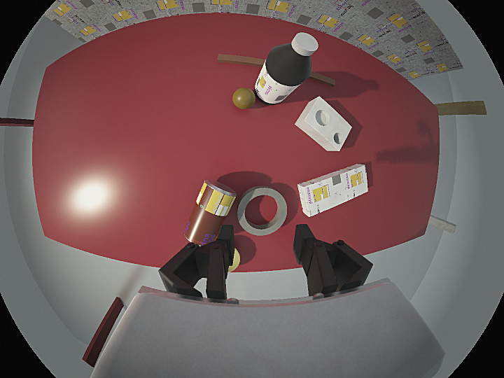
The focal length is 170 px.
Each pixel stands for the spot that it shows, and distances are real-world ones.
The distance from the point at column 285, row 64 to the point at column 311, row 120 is 14 cm.
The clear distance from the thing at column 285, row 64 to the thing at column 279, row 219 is 17 cm.
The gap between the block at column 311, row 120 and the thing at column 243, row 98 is 10 cm.
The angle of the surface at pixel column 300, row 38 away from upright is 90 degrees.
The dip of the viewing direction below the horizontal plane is 76 degrees.
